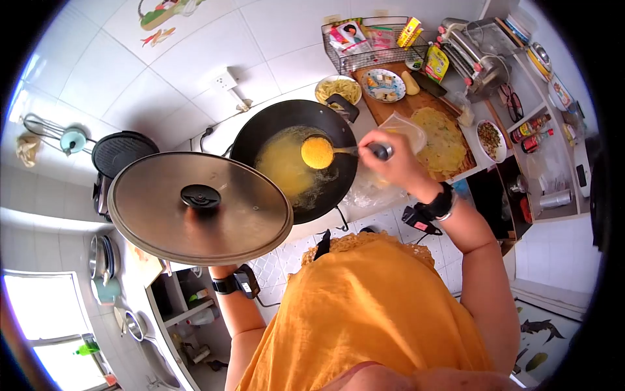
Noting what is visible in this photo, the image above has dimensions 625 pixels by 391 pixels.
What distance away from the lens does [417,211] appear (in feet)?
0.98

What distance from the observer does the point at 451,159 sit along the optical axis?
0.58 meters

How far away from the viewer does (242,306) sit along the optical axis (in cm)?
34.5

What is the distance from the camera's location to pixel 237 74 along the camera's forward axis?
1.935 feet

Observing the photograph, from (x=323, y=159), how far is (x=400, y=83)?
1.716 feet

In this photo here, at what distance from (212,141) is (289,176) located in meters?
0.46

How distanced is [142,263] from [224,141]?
80.7 centimetres

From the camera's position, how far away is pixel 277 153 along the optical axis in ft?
1.98

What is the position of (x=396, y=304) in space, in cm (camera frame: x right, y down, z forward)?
(11.4, 12.4, 19.7)

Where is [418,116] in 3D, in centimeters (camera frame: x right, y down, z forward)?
(45.1, -32.5, 62.2)

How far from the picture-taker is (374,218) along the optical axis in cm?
133.0

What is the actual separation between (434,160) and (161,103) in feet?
3.40

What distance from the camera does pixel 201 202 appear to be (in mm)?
332

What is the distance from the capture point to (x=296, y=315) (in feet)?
0.82

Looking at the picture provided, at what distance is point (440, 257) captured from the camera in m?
1.17

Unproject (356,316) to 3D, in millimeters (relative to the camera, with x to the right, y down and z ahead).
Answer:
(72, 151, 222)
